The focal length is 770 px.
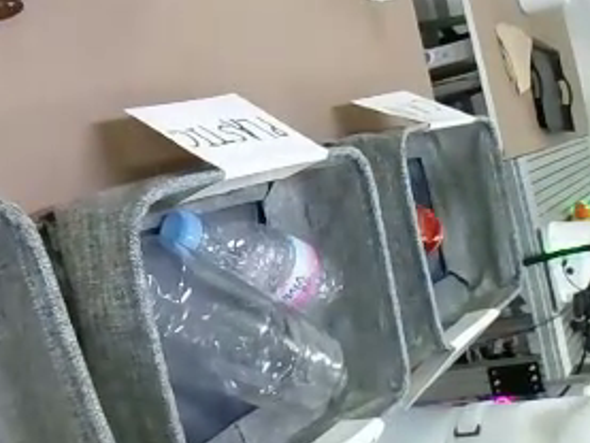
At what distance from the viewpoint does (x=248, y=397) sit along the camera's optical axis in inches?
22.86

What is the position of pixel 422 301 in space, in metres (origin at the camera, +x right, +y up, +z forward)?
(0.113, -0.070, 0.674)

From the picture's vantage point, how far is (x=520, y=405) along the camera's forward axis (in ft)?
2.82

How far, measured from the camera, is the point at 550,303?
1.75 meters

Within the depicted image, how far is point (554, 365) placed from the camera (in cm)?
179.2

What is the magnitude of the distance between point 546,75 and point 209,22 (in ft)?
5.16

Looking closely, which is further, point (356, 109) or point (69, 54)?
point (356, 109)

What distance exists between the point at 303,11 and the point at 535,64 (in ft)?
4.39

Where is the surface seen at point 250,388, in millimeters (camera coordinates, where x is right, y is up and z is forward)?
(-36, -127, 579)

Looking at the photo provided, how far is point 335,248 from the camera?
0.65 metres

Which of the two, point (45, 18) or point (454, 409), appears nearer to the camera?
point (45, 18)

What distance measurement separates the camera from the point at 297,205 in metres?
0.65

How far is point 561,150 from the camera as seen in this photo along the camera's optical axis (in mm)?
2034

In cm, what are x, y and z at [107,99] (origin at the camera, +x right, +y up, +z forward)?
(-13.1, 8.8, 52.8)

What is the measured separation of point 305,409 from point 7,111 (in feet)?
1.12

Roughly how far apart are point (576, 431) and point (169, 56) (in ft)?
1.87

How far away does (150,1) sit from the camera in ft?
1.91

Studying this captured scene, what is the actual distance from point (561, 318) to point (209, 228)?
1455 mm

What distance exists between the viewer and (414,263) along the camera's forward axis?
663 mm

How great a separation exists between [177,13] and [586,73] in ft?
8.67
